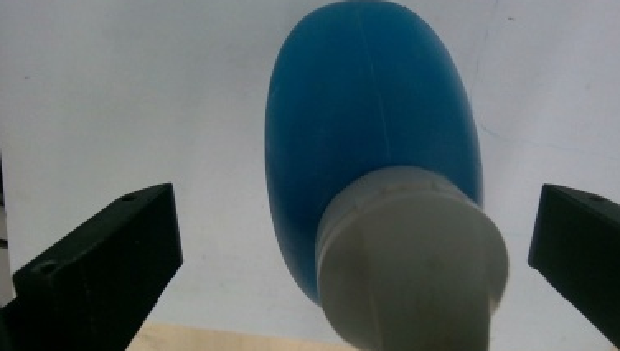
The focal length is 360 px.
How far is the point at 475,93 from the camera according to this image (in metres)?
0.236

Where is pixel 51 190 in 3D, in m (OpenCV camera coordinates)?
(-0.176, 0.010, 0.249)

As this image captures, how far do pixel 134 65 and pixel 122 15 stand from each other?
2.9cm

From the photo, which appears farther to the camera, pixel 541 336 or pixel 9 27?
pixel 541 336

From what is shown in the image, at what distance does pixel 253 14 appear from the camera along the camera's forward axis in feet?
0.714

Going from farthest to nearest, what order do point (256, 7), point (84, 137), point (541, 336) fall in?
point (541, 336), point (84, 137), point (256, 7)

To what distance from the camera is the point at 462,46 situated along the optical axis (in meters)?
0.227

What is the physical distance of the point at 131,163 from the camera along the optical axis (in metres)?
0.245

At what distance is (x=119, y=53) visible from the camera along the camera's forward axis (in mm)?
223

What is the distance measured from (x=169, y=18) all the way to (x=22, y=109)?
0.369 ft

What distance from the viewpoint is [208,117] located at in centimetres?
23.7

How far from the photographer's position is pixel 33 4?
214 mm

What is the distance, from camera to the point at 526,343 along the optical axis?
307 millimetres

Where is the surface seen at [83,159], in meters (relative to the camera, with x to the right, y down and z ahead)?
(-0.151, -0.011, 0.243)

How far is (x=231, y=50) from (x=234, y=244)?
0.446 ft

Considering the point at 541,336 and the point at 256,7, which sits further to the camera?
the point at 541,336

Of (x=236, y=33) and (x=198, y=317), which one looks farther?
(x=198, y=317)

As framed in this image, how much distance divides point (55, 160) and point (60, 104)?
39 millimetres

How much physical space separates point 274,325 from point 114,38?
235mm

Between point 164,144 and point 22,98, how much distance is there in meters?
0.090

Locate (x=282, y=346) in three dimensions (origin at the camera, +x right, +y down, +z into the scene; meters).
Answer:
(-0.024, 0.152, 0.317)

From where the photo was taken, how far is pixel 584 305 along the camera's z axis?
7.9 centimetres

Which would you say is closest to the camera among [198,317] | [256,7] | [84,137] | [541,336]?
[256,7]
